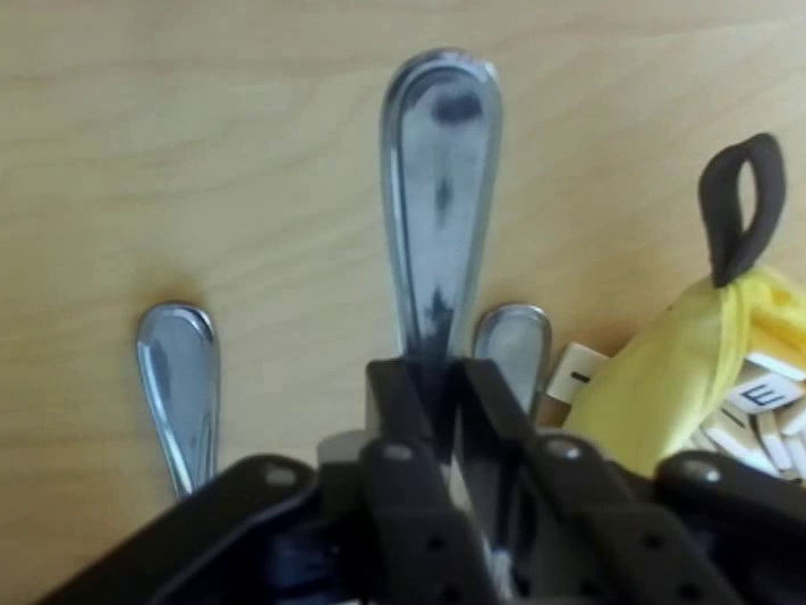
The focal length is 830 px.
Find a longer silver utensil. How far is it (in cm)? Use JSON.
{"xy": [178, 355], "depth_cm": 25.9}
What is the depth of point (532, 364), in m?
0.266
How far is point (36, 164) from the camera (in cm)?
25.1
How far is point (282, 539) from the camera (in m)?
0.114
